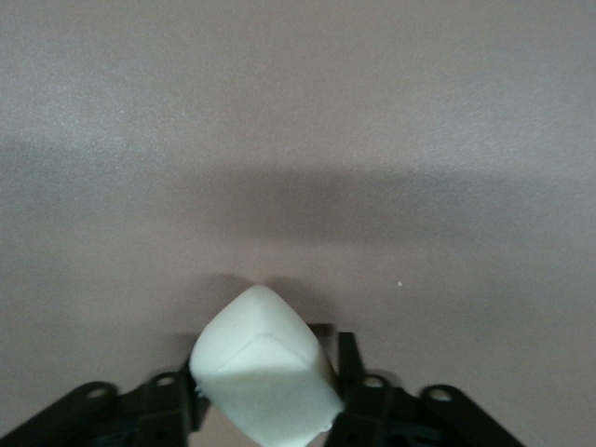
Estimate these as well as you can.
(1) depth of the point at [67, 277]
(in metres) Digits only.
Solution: 0.147
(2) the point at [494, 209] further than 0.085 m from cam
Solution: Yes.
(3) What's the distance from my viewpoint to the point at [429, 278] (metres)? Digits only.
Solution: 0.166
